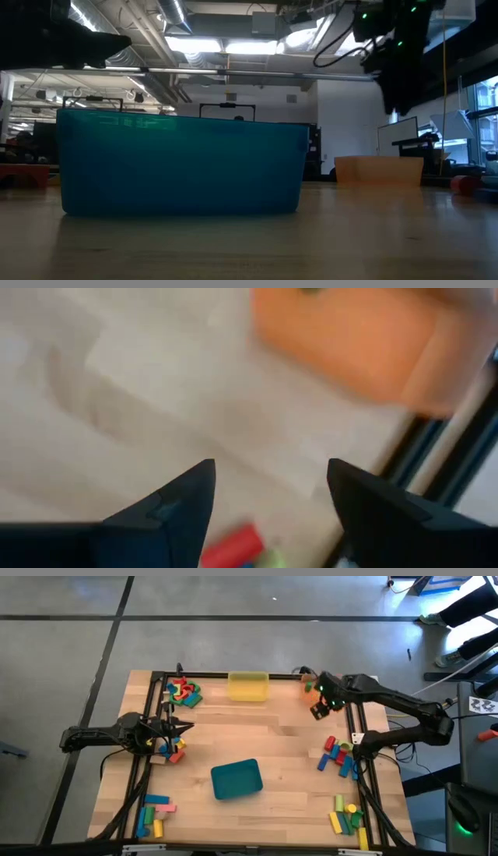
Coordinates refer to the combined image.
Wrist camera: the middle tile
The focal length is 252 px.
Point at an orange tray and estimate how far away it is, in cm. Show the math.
Location: (350, 342)
Edges: (285, 353), (490, 353)
Size in the image = 490 - 285 = 205 px
Physical size ≈ 18.2 cm
Distance = focal length × physical size / size in the image = 252 × 18.2 / 205 = 22.4 cm
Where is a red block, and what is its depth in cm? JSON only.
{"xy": [229, 548], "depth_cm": 23.4}
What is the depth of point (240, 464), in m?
0.252
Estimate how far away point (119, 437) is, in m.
0.244
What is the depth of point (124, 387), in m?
0.239
